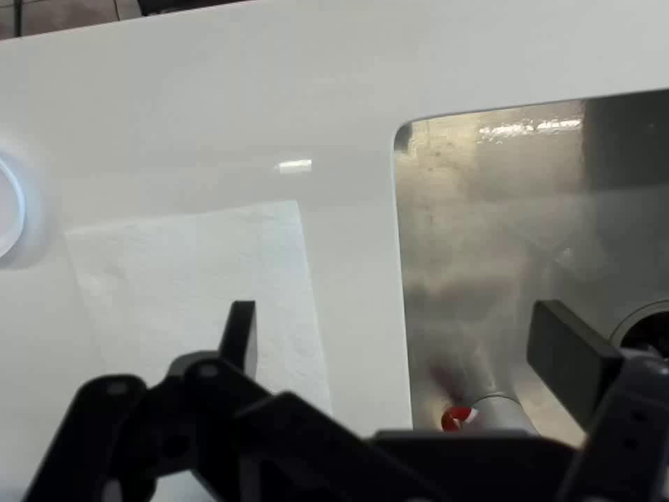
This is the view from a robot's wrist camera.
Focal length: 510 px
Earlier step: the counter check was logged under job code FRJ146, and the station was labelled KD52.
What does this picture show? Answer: A black gripper is held over a white countertop with a white paper sheet on it, next to a stainless steel sink.
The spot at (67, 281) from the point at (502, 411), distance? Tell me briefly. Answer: The distance is about 46.2 centimeters.
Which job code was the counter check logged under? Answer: The counter check was logged under job code FRJ146.
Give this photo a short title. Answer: Gripper above a counter and sink
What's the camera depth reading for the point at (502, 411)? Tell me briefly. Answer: About 57.6 centimeters.
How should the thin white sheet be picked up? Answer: Gently pinch an edge and lift slowly
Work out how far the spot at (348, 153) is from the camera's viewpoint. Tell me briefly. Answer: Estimated at 36.5 centimeters.
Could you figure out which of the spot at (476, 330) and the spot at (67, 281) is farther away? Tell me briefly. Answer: The farther one is the spot at (476, 330).
